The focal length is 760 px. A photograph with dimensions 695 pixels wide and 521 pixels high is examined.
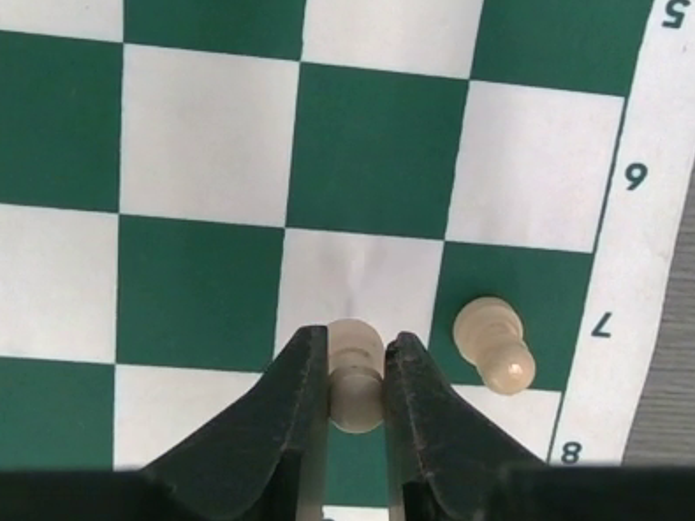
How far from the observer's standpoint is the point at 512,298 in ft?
0.600

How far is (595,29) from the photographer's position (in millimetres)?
163

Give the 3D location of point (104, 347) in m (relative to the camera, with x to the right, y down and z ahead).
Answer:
(-0.057, 0.020, 0.181)

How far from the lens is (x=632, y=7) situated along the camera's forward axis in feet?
0.530

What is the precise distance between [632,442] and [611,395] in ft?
0.056

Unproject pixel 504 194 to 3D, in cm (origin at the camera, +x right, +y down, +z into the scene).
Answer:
(3.6, -1.5, 17.5)

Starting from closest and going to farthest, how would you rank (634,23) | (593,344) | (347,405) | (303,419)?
(303,419) < (347,405) < (634,23) < (593,344)

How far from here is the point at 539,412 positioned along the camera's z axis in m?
0.194

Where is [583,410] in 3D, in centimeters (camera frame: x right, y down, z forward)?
(6.1, 3.9, 19.4)

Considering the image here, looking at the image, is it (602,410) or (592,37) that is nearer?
(592,37)

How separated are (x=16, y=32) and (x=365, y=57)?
0.072 m

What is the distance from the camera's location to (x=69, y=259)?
0.173 meters

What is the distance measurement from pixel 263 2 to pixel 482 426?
0.337 ft

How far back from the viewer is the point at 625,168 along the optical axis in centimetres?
17.4

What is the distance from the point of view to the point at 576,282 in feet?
0.599

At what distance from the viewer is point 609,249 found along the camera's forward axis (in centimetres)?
18.0

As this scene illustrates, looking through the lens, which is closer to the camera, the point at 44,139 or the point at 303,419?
the point at 303,419

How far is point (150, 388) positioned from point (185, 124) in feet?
0.212

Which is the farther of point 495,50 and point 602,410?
point 602,410

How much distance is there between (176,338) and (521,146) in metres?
0.092

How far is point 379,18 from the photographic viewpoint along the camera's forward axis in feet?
0.523

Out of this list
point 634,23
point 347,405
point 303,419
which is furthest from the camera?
point 634,23

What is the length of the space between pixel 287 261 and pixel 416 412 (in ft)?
0.274
